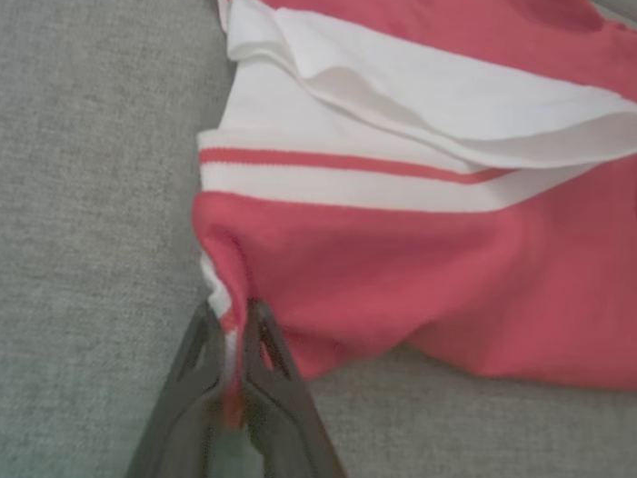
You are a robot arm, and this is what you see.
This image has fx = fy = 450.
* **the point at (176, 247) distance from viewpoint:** 4.2 in
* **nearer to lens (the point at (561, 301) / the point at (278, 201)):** the point at (278, 201)
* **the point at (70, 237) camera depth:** 3.8 in
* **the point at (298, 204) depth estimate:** 4.0 in
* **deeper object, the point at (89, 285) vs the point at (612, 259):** the point at (612, 259)
